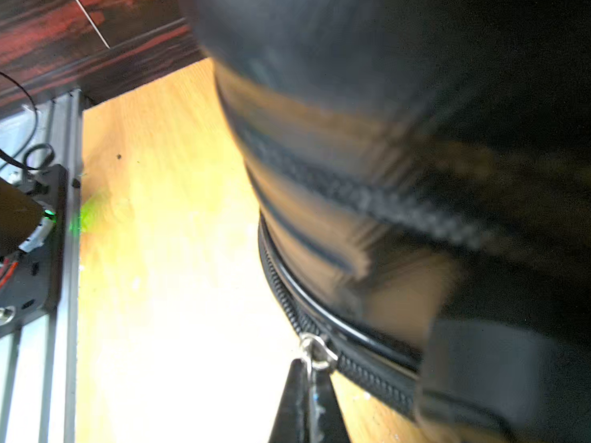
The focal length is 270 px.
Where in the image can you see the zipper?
(367, 370)

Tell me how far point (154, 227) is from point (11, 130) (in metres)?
0.367

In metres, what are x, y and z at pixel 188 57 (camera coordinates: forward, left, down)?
(0.503, 0.202, -0.288)

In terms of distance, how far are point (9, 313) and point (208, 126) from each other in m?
0.261

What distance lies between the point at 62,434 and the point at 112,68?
19.95 inches

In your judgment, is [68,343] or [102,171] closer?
[68,343]

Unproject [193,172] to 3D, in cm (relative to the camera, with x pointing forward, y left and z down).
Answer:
(30.7, 11.7, -5.2)

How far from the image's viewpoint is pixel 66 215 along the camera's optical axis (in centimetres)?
29.9

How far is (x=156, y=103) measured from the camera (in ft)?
1.319

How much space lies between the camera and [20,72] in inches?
16.58

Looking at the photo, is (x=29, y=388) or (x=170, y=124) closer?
(x=29, y=388)

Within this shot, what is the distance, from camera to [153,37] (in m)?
0.466

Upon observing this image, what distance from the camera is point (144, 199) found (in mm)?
297

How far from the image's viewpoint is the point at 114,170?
33.5cm

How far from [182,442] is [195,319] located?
0.073m

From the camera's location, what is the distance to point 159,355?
20.5cm

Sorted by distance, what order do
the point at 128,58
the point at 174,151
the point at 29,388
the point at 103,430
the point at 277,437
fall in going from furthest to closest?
the point at 128,58 > the point at 174,151 > the point at 29,388 > the point at 103,430 > the point at 277,437

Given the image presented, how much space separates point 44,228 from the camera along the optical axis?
0.272 metres
